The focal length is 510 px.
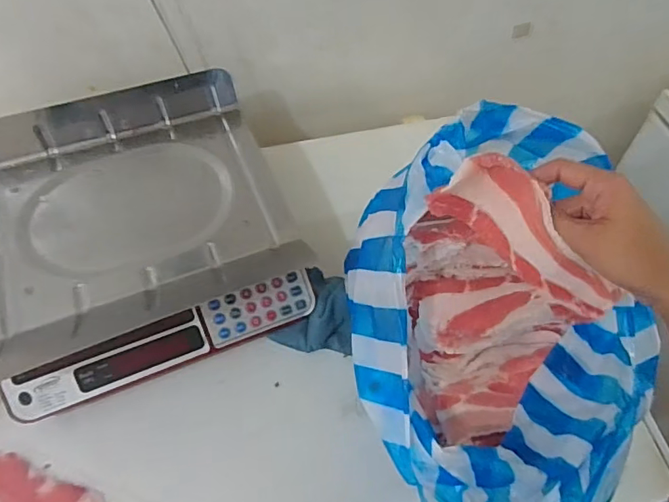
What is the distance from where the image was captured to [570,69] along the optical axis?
0.925 m

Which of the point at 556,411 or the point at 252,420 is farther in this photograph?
the point at 252,420

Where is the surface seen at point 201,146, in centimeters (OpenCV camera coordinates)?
(-17.6, -13.9, 70.4)

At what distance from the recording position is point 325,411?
2.047 ft

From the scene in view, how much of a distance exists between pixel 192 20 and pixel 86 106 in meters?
0.178

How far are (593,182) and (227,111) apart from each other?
0.521 meters

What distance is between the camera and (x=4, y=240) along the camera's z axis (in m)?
0.629

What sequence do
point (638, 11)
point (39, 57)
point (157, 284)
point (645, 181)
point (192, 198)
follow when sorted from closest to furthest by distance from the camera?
1. point (157, 284)
2. point (192, 198)
3. point (39, 57)
4. point (638, 11)
5. point (645, 181)

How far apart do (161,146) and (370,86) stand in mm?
359

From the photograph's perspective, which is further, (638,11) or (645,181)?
(645,181)

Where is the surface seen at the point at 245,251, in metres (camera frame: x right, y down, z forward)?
(-0.102, 0.001, 0.612)

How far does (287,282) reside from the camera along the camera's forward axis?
0.642 meters

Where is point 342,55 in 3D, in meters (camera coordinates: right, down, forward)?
(0.014, -0.309, 0.815)

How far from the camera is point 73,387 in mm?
597

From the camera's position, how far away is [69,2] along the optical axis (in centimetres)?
69.2

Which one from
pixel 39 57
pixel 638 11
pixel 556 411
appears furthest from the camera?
pixel 638 11

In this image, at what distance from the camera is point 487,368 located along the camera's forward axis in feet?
1.749

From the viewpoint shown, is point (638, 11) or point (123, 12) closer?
point (123, 12)

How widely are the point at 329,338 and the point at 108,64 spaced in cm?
50.7

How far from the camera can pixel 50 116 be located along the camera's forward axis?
685mm

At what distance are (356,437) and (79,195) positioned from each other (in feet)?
1.480

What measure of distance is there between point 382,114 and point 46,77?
0.511 m

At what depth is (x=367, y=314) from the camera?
50.3 cm
